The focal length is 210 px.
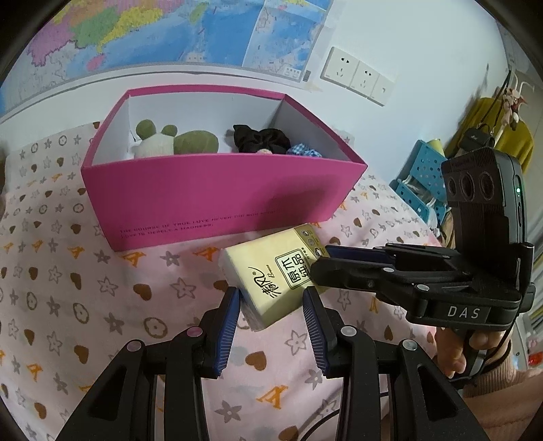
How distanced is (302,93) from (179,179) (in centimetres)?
38.2

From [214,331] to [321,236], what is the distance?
22.0cm

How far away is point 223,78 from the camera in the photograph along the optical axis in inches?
11.65

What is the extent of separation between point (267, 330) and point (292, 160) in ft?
0.507

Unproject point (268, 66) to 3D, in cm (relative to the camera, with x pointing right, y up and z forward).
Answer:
(-0.8, 33.1, 30.2)

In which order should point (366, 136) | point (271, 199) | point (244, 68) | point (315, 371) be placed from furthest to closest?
point (366, 136)
point (244, 68)
point (271, 199)
point (315, 371)

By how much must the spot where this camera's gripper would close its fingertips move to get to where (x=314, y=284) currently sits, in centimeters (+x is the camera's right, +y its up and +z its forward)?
(2.8, 0.5, 0.3)

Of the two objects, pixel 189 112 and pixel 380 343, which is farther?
pixel 189 112

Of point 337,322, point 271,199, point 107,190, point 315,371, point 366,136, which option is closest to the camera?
point 337,322

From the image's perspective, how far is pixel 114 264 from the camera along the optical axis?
0.165 metres

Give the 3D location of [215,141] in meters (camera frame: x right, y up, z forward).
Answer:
(-0.075, 0.128, 0.249)

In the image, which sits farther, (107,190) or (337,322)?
(107,190)

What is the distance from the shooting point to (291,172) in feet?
0.625

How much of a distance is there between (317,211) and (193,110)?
0.273 m

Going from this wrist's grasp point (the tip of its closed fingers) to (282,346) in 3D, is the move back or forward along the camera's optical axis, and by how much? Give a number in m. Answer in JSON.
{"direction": "forward", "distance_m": 0.039}

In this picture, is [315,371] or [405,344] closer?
[405,344]

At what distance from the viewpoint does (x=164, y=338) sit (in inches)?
5.62

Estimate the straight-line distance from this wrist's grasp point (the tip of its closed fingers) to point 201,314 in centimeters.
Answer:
7.9

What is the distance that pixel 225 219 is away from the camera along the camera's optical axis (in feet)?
0.690

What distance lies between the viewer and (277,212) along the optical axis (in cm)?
23.6

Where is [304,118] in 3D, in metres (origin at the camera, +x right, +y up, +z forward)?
(0.054, 0.201, 0.308)

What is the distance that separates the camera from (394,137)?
0.582 meters

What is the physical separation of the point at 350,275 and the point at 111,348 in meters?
0.194

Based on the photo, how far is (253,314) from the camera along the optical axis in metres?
0.116

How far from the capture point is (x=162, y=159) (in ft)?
0.412

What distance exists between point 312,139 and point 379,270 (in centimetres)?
26.0

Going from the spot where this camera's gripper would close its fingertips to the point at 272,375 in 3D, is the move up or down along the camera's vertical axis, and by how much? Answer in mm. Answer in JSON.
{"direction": "down", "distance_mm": 81}
